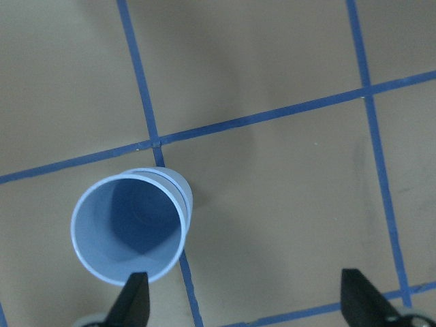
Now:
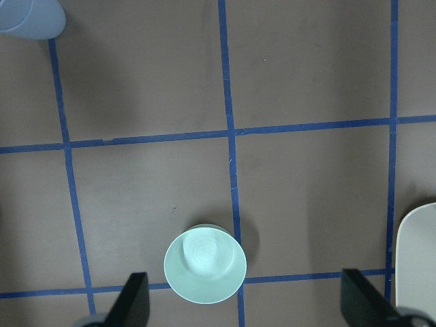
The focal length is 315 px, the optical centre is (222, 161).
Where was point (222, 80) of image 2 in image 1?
[388, 233]
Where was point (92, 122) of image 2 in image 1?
[231, 305]
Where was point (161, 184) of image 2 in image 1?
out of view
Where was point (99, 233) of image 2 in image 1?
out of view
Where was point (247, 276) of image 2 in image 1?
out of view
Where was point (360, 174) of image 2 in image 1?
out of view
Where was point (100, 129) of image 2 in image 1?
[242, 312]
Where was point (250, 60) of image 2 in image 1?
[421, 204]
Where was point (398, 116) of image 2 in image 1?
out of view
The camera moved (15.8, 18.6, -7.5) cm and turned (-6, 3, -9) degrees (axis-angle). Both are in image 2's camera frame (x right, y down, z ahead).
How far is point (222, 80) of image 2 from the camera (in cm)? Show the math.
Same point in image 1: (388, 233)
Lens distortion: small
With the camera's turn undone = (388, 233) rotated by (6, -3, 9) degrees = (354, 220)
Disparity in y = 220 - 80 = 140 px
Pixels from centre = 220 - 161 = 59 px
Depth = (focal length · move down - pixels from centre · move ahead) / disparity = (315 · 18.6 - 59 · (-7.5)) / 140 = (5859 - (-442.5)) / 140 = 6301.5 / 140 = 45.0 cm
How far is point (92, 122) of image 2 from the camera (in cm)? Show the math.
Same point in image 1: (231, 305)
Lens distortion: small
With the camera's turn undone = (231, 305) rotated by (6, -3, 9) degrees = (195, 266)
Disparity in y = 266 - 122 = 144 px
Pixels from centre = 266 - 161 = 105 px
Depth = (focal length · move down - pixels from centre · move ahead) / disparity = (315 · 18.6 - 105 · (-7.5)) / 144 = (5859 - (-787.5)) / 144 = 6646.5 / 144 = 46.2 cm
